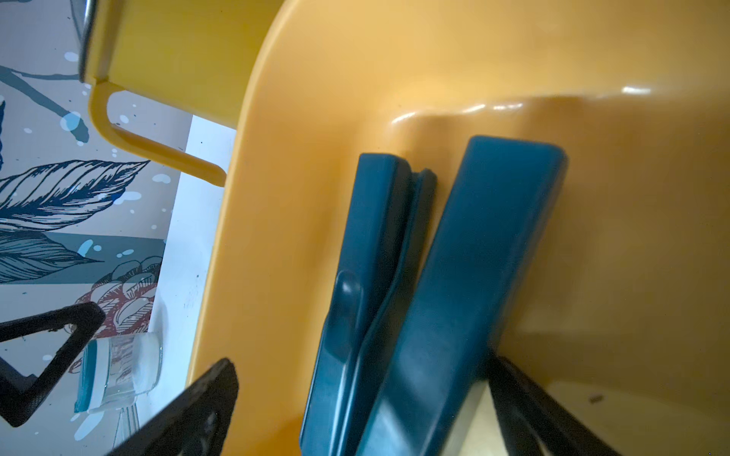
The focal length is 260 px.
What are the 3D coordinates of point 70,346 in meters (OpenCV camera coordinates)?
(-0.197, 0.077, 0.172)

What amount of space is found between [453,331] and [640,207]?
6.6cm

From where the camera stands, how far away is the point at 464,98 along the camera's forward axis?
0.362 ft

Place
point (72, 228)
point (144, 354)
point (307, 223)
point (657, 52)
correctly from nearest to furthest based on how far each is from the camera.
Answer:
point (657, 52)
point (307, 223)
point (144, 354)
point (72, 228)

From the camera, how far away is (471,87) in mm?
105

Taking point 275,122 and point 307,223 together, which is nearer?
point 275,122

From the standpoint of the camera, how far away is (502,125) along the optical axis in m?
0.103

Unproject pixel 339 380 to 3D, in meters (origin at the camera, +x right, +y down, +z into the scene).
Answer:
(-0.010, 0.060, 0.106)

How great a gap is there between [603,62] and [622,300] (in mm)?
68

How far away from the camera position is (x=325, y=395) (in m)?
0.111

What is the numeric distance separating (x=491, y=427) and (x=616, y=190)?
0.088 metres

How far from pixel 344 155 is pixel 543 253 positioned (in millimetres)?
99

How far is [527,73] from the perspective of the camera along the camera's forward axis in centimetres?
9.0

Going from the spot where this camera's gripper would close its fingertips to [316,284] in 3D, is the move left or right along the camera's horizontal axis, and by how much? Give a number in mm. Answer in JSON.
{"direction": "left", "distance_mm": 27}

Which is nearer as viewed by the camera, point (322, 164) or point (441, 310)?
point (441, 310)

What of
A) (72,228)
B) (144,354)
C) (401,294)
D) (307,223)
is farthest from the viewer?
(72,228)

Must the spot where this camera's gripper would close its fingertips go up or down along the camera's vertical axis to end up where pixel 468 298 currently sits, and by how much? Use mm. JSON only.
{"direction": "up", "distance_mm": 31}

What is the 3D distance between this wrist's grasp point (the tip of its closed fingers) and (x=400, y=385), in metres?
0.015

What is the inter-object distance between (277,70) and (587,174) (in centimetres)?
12.0

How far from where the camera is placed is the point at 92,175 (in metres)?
0.425

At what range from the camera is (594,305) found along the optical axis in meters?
0.081

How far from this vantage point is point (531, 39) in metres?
0.081

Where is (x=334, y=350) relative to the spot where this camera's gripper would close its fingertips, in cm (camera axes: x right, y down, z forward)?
(-1.3, 0.0, 1.5)

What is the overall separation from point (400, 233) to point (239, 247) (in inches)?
2.86

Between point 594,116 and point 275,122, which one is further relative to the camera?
point 275,122

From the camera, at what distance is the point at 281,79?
108 mm

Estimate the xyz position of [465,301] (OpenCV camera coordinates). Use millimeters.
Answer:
(30, 21, 75)
